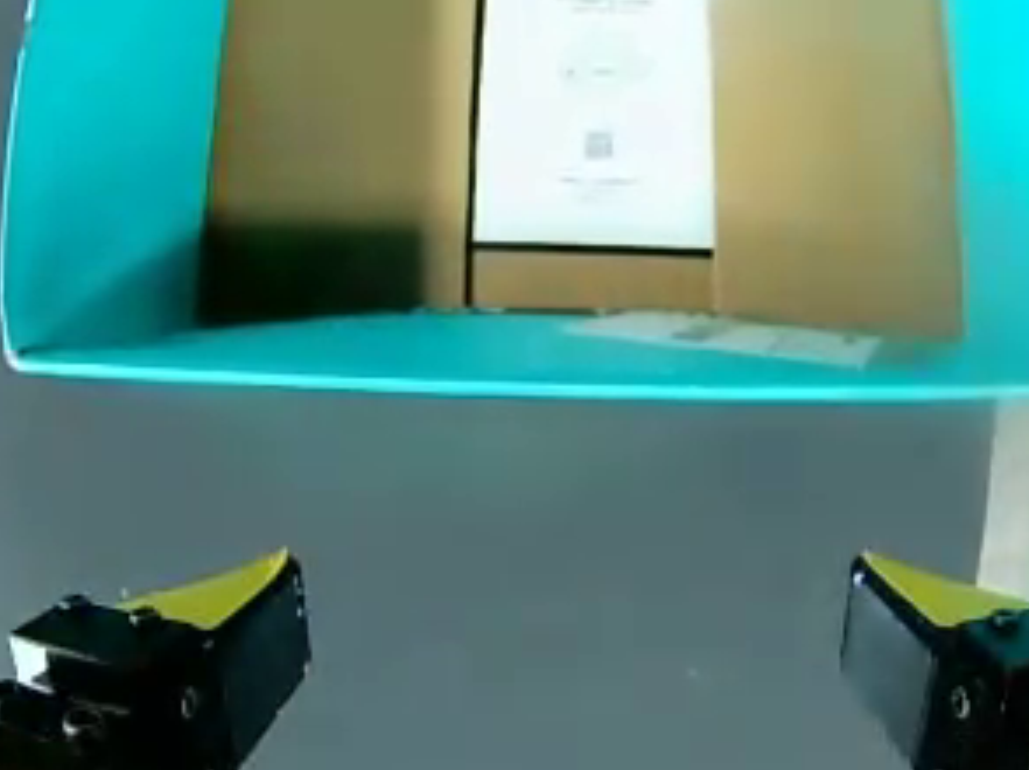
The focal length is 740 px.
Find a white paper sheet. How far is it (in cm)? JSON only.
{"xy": [600, 92], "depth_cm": 34.7}
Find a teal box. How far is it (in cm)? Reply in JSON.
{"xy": [124, 12], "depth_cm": 24.4}
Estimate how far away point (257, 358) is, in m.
0.210
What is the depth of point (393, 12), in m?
0.342
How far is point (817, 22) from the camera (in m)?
0.345
